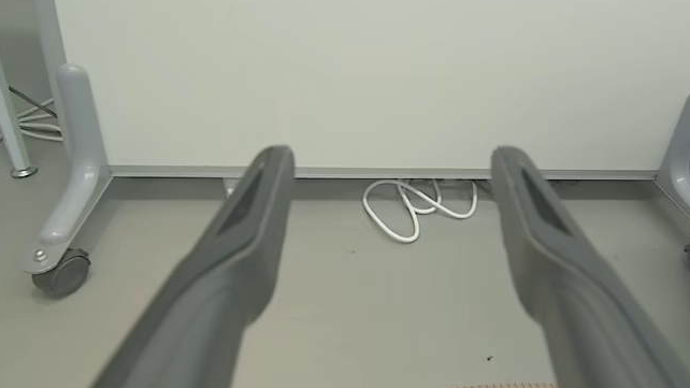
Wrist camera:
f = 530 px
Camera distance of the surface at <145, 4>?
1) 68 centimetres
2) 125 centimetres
1)
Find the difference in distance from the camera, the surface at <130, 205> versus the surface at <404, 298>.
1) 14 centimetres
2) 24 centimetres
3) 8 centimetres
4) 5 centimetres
1)
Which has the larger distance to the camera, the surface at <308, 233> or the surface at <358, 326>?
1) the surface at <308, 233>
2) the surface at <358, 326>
1)
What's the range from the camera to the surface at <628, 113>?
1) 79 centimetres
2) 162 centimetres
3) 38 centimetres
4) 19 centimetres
1)
